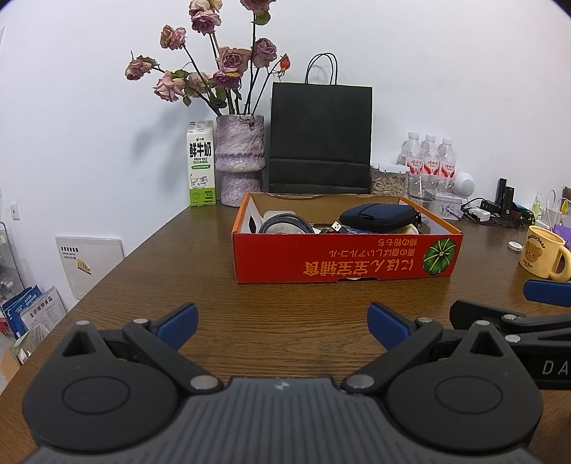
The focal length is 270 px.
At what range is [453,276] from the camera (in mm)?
359

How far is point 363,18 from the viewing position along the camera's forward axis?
0.570 meters

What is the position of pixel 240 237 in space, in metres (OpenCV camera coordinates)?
(-0.050, -0.001, 0.315)

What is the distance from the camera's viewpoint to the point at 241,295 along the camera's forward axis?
32.3 centimetres

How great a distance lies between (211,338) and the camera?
249mm

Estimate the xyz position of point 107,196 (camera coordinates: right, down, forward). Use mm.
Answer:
(-646, -159, 823)

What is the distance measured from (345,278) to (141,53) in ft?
3.010

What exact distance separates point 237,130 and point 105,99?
0.569 metres

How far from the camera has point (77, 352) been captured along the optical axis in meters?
0.067

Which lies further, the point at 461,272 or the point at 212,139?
the point at 212,139

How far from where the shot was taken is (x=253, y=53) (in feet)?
1.605

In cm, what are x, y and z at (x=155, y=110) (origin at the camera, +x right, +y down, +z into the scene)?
(-40.8, -41.1, 71.2)

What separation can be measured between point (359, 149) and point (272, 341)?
0.535 meters

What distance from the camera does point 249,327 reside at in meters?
0.267

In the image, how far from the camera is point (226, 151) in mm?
635

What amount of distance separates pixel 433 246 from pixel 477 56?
2.696ft

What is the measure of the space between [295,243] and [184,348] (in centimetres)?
17.4

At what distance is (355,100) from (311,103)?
0.364ft

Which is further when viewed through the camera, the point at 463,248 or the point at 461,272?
the point at 463,248

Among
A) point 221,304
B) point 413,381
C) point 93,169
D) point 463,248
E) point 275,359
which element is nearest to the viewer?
point 413,381

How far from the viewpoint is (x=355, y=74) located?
0.649 metres

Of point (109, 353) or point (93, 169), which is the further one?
point (93, 169)

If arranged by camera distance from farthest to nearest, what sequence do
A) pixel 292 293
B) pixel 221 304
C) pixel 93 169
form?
pixel 93 169
pixel 292 293
pixel 221 304
